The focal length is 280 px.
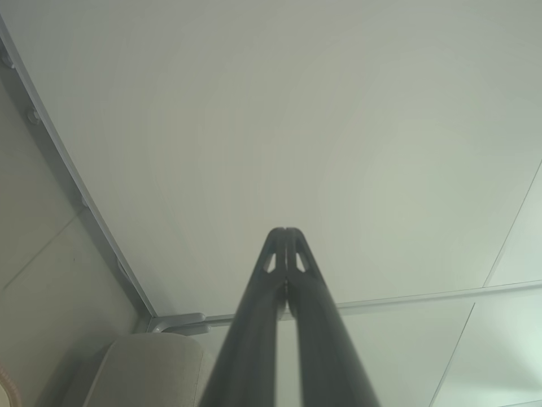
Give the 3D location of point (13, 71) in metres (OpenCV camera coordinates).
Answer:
(-0.541, -0.277, 0.577)

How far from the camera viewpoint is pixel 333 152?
627mm

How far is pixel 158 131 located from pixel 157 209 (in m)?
0.214

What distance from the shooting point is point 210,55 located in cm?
51.8

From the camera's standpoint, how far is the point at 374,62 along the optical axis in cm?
51.7

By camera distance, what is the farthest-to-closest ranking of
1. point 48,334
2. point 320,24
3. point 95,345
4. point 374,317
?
1. point 374,317
2. point 95,345
3. point 48,334
4. point 320,24

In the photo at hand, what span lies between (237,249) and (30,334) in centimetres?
47.6

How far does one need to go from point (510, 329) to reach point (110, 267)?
1.409 meters

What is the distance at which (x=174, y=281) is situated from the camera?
89.0 centimetres

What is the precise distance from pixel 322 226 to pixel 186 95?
18.14 inches

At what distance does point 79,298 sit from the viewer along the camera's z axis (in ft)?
2.356

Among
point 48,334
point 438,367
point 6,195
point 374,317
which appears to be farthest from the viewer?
point 438,367

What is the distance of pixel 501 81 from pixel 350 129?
32.1cm

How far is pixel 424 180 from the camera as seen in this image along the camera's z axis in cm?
65.9

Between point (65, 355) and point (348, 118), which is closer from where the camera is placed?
point (348, 118)

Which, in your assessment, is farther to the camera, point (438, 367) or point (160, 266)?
point (438, 367)

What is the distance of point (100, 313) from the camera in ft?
2.608

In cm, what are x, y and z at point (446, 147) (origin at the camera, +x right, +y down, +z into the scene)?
(40.5, -12.8, 60.9)

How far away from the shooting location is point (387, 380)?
1.200m

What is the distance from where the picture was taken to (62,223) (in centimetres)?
68.6

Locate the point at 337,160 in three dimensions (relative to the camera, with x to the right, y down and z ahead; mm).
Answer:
(156, -100, 639)

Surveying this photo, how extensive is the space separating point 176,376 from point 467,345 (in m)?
1.076

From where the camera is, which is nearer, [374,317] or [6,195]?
[6,195]
